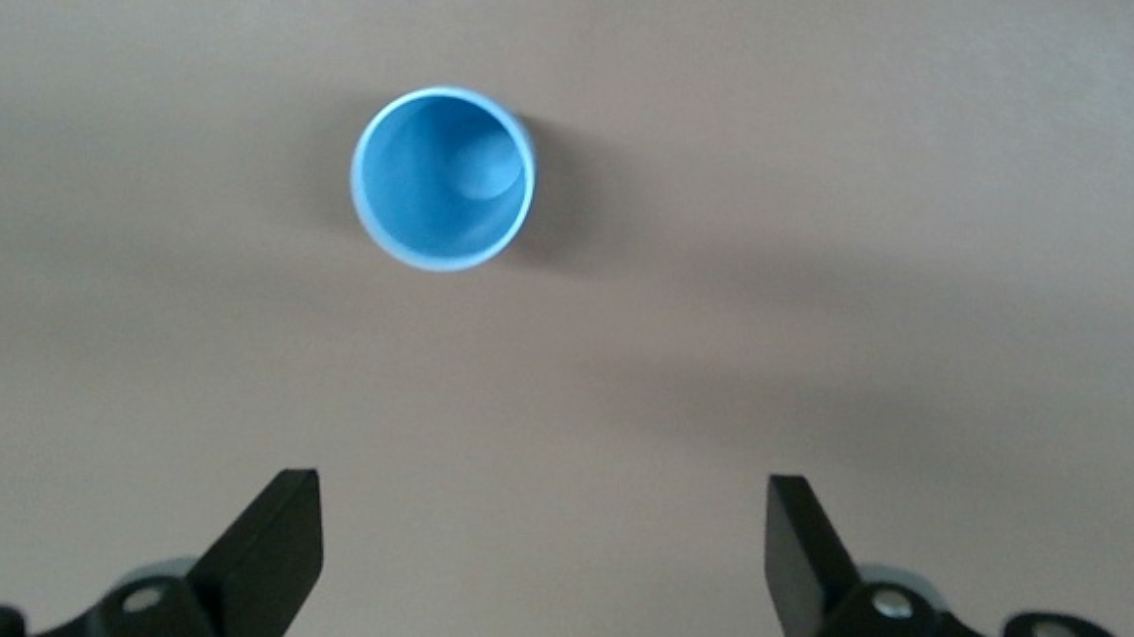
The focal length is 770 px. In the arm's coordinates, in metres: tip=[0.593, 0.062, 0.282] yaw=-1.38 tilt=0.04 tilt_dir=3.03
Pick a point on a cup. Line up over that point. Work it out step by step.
Cup: at (444, 156)
Going straight down, the gripper lands at: (582, 244)
Gap right in the picture ~ -0.076 m
Gap up in the picture ~ 0.052 m
Picture right, in the arm's axes = (cos(yaw), sin(yaw)) = (cos(-1.38), sin(-1.38)) = (0.190, -0.982)
Picture up, in the arm's axes = (-sin(yaw), cos(yaw)) = (0.982, 0.190)
Move = gap right * picture right + gap up * picture up = -0.076 * (0.190, -0.982) + 0.052 * (0.982, 0.190) = (0.037, 0.085) m
Goal = tip + move = (0.593, 0.062) + (0.037, 0.085) = (0.630, 0.147) m
Distance to move = sqrt(0.037**2 + 0.085**2) = 0.093 m
Lined up to begin with (within 0.02 m)? 0.093 >= 0.02, so no
